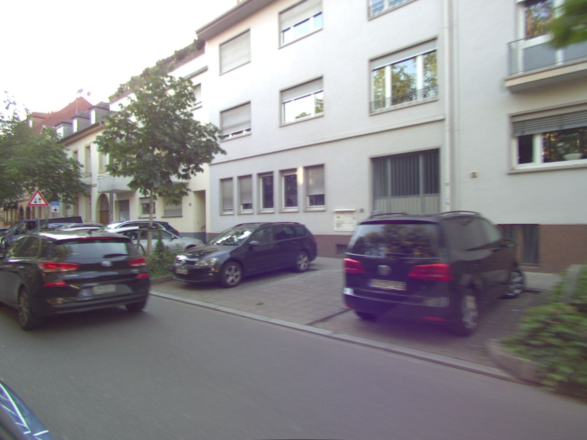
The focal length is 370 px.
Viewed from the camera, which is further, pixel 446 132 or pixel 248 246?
pixel 446 132

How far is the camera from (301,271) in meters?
10.6

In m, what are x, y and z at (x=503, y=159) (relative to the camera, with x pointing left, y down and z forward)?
(-5.51, -1.54, 9.49)

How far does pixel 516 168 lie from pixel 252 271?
24.0 feet

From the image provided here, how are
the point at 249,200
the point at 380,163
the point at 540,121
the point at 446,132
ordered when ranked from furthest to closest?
the point at 249,200 → the point at 380,163 → the point at 446,132 → the point at 540,121

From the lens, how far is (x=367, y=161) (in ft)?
40.5

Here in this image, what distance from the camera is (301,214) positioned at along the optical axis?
14354mm

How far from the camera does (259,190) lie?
53.1 ft

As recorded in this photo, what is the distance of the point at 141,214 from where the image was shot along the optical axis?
78.2ft

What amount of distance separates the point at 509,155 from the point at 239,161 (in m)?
11.1

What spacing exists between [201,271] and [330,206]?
20.7 ft

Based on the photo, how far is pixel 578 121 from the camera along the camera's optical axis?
850 cm

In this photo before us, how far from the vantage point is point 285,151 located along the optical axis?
14913mm

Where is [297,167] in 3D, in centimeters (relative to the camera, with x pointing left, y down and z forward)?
(-14, -205, 1449)

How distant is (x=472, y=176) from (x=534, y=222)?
191 centimetres

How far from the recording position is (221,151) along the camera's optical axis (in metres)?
10.9

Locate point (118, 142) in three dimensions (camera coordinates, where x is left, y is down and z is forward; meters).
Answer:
(5.41, -2.34, 11.45)

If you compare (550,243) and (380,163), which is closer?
(550,243)

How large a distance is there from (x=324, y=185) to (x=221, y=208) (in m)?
6.35

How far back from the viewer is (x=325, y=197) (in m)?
13.5

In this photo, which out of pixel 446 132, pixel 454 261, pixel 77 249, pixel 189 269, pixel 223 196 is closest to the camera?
pixel 454 261

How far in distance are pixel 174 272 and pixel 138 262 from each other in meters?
2.98

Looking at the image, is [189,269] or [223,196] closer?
[189,269]
